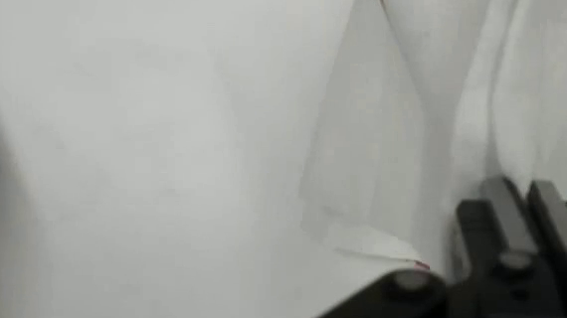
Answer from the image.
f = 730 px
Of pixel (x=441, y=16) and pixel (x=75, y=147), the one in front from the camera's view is pixel (x=441, y=16).
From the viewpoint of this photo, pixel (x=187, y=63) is 45 centimeters away.
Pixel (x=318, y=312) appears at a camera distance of 46 centimeters.
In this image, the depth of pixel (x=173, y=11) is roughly 45 centimeters.
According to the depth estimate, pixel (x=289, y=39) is 43 centimeters from the camera.
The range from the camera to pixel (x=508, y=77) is 16 centimeters.
